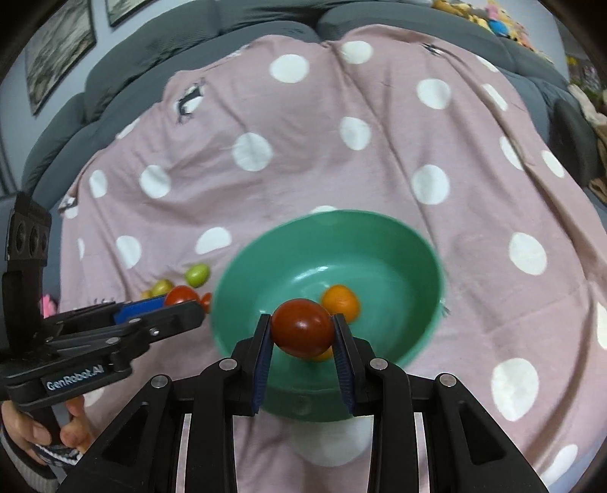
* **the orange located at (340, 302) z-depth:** 0.219 m
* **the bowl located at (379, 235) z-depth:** 0.253 m
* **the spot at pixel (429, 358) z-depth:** 0.184 m
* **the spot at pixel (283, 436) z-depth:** 0.158 m
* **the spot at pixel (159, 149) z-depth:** 0.351 m
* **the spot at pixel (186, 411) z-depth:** 0.061 m
